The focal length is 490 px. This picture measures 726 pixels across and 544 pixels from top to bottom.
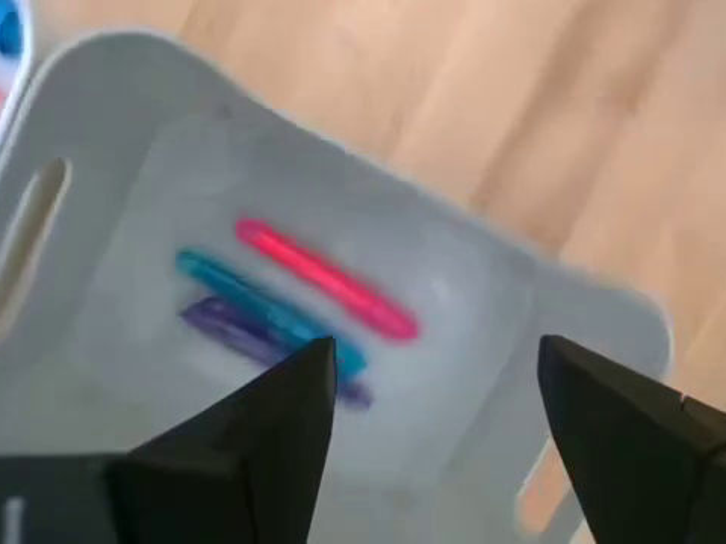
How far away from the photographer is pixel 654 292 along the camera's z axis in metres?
0.234

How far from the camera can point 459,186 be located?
20.6 centimetres

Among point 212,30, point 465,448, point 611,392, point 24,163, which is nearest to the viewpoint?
point 611,392

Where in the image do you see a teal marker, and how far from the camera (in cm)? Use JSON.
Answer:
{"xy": [250, 296], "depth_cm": 19.9}

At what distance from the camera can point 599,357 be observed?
0.089 metres

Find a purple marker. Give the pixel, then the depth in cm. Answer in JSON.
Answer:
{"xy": [245, 333], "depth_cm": 20.3}

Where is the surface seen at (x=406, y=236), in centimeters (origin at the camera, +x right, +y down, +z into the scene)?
(1.9, -1.5, 21.0)

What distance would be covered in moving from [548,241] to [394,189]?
0.075 metres

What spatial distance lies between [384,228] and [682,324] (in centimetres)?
16.7

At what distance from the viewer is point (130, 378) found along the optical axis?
20.5 centimetres

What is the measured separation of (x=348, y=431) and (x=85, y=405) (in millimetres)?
108

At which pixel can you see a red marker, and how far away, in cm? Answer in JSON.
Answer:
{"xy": [325, 280], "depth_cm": 20.2}

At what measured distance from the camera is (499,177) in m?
0.208

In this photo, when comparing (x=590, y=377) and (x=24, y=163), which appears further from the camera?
(x=24, y=163)

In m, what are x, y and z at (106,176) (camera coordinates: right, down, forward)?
(-0.085, -0.032, 0.169)

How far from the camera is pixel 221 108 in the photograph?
7.33 inches

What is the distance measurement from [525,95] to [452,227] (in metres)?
0.063

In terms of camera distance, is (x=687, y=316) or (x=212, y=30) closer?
(x=212, y=30)

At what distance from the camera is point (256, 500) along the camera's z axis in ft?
0.203

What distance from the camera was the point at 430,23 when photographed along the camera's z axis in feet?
0.628
